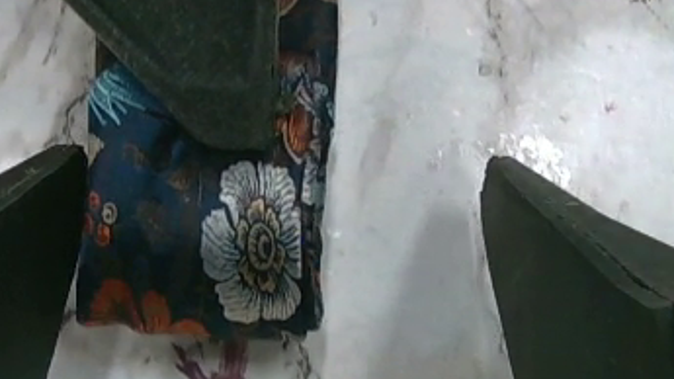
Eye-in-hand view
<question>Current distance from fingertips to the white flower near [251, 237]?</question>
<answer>25 mm</answer>
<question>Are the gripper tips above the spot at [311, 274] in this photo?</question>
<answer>yes</answer>
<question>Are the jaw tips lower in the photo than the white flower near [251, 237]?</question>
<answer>no</answer>
